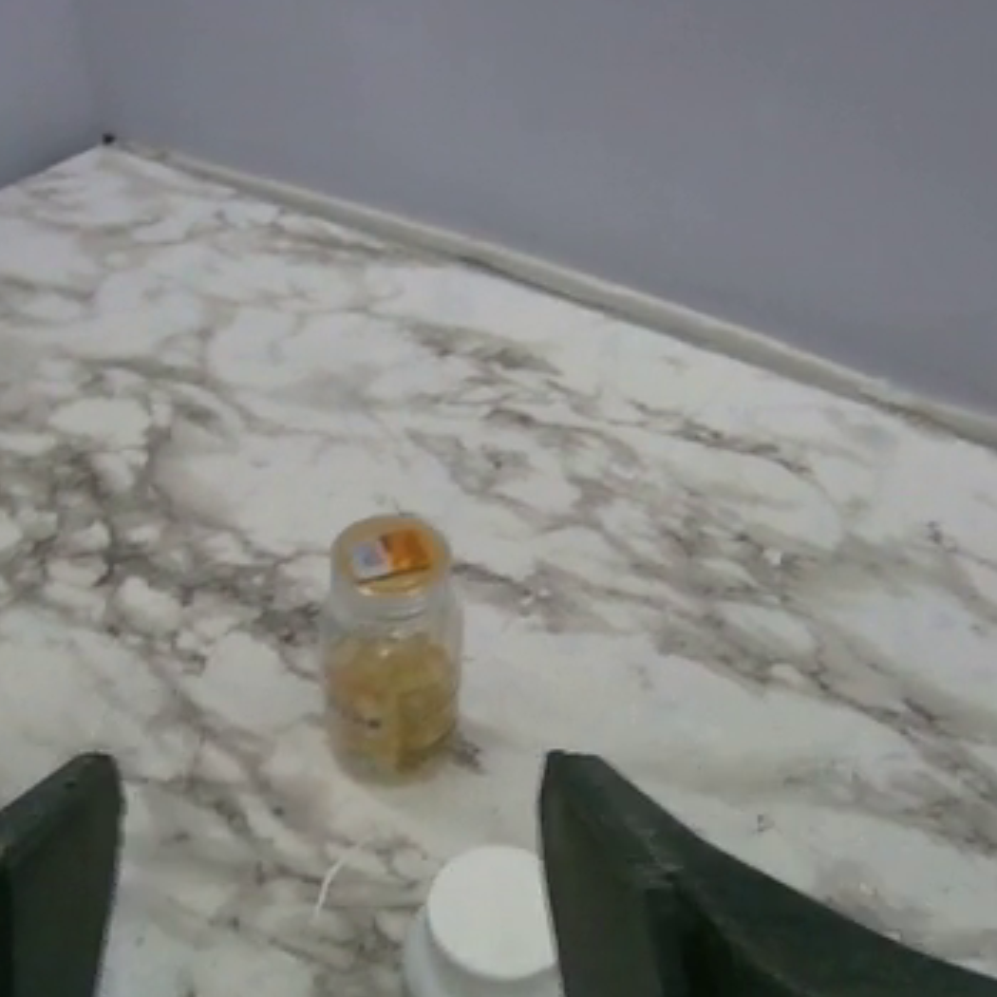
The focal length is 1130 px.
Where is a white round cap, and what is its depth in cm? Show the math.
Pixel: (485, 901)
Edges: (476, 850), (501, 994)
Apparent size = sqrt((501 - 476)**2 + (994 - 850)**2) = 146 px
Real size ~ 3.8 cm
Distance from the camera = focal length * real size / apparent size = 1130 * 3.8 / 146 = 29.4 cm
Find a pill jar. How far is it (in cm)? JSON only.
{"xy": [479, 972], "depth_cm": 27.3}
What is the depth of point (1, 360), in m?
0.626
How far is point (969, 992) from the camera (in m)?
0.070
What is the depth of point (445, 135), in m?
0.699
